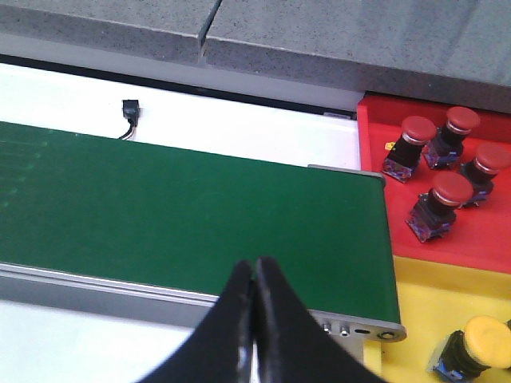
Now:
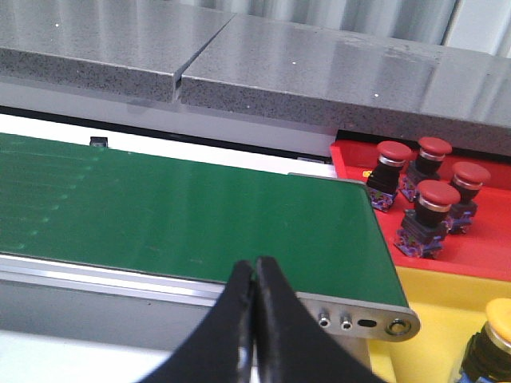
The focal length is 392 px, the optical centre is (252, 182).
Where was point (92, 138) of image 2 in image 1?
[124, 102]
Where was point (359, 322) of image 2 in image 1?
[355, 330]
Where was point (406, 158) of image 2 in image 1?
[428, 138]
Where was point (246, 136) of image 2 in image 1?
[272, 92]
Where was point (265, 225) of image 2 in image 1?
[282, 232]
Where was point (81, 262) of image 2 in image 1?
[130, 279]
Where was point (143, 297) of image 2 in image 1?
[180, 303]
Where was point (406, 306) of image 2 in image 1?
[397, 320]
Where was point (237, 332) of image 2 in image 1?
on the gripper
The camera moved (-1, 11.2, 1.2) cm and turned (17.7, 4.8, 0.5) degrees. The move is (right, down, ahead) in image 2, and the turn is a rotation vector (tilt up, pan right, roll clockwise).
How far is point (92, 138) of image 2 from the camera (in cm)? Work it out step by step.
In image 1: (124, 102)
Lens distortion: small
Without the rotation = (124, 102) rotated by (-17.7, -4.8, -0.5) degrees = (88, 225)
Disparity in y = 225 - 138 = 87 px
Pixels from centre = 225 - 182 = 43 px
Depth = (focal length * move down - pixels from centre * move ahead) / disparity = (392 * 11.2 - 43 * 1.2) / 87 = (4390.4 - 51.6) / 87 = 4338.8 / 87 = 49.9 cm
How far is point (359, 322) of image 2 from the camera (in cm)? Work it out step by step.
In image 1: (355, 330)
Lens distortion: small
Without the rotation = (355, 330) rotated by (-17.7, -4.8, -0.5) degrees = (338, 486)
Disparity in y = 486 - 322 = 164 px
Pixels from centre = 486 - 182 = 304 px
Depth = (focal length * move down - pixels from centre * move ahead) / disparity = (392 * 11.2 - 304 * 1.2) / 164 = (4390.4 - 364.8) / 164 = 4025.6 / 164 = 24.5 cm
